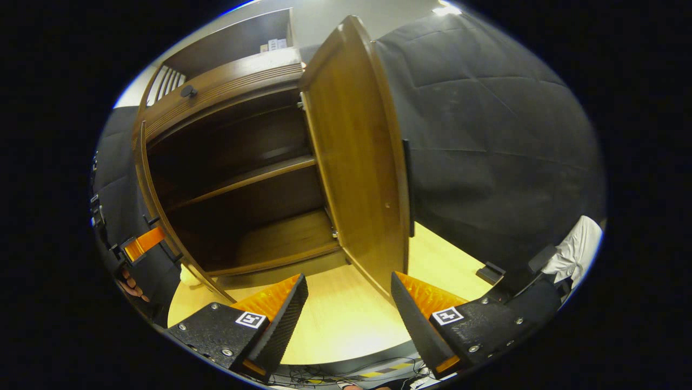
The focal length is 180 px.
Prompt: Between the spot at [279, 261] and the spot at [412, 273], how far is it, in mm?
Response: 397 millimetres

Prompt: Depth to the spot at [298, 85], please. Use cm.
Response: 29.9 centimetres

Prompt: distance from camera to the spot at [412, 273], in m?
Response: 0.421 metres

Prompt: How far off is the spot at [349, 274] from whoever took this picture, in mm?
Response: 498 millimetres

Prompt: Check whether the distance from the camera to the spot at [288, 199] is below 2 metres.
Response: Yes

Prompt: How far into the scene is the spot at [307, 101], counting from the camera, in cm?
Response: 30.8 centimetres

